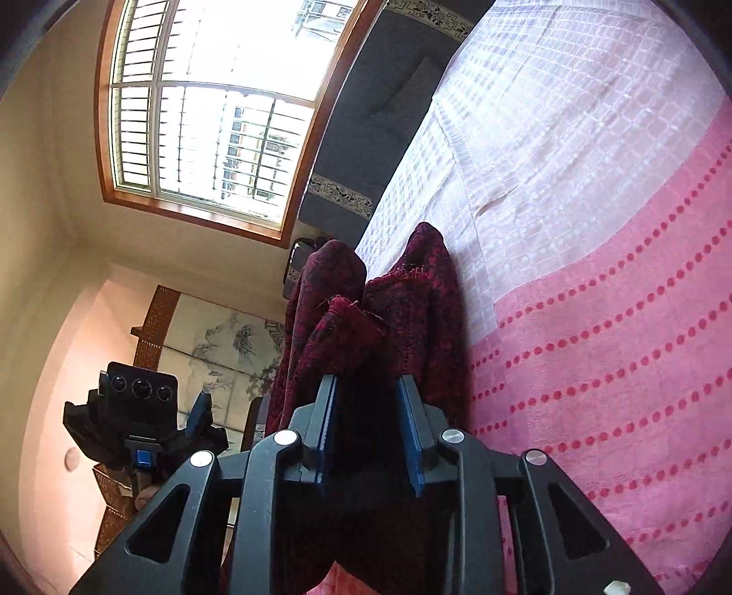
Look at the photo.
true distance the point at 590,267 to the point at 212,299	8.1 feet.
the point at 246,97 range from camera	3.9 feet.
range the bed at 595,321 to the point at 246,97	6.0 feet.
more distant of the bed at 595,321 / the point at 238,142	The point at 238,142.
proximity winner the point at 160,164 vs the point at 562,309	The point at 562,309.
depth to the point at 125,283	6.3 feet.
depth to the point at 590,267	0.3 feet.
